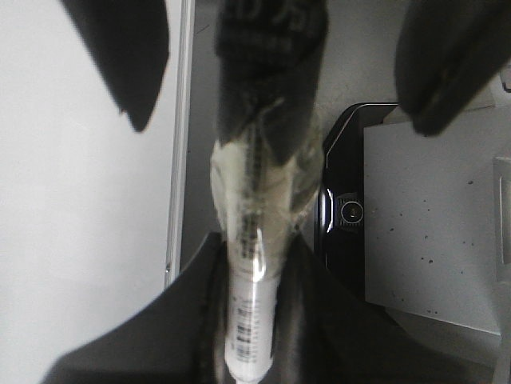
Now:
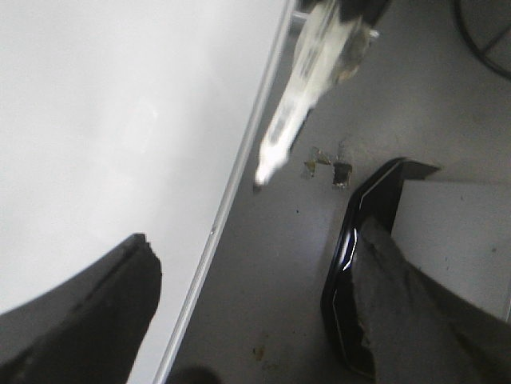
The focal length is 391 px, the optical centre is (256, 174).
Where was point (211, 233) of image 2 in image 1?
[167, 271]
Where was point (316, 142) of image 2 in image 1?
hidden
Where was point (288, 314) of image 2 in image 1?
hidden
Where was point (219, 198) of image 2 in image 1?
[165, 226]
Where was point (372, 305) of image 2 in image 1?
on the gripper
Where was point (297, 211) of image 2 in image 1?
hidden
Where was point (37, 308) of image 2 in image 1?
on the gripper
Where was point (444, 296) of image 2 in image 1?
on the gripper
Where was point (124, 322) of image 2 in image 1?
on the gripper
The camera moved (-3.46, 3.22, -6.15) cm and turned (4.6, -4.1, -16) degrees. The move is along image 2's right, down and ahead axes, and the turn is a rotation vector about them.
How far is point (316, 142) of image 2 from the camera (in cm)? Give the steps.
Match in image 1: hidden, so can't triangulate
Depth ≈ 114.2 cm
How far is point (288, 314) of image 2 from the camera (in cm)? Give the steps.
Match in image 1: hidden, so can't triangulate
Depth ≈ 106.2 cm
